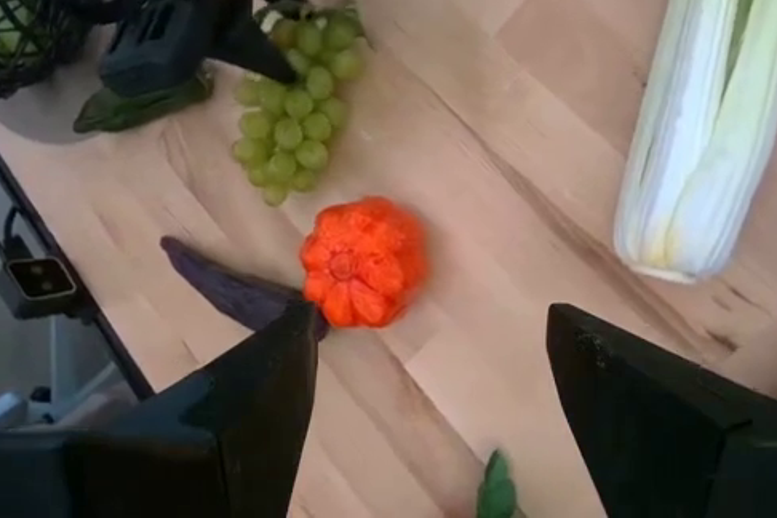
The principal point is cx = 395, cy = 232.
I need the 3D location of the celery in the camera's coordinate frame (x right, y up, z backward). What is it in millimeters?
[145, 58, -227]
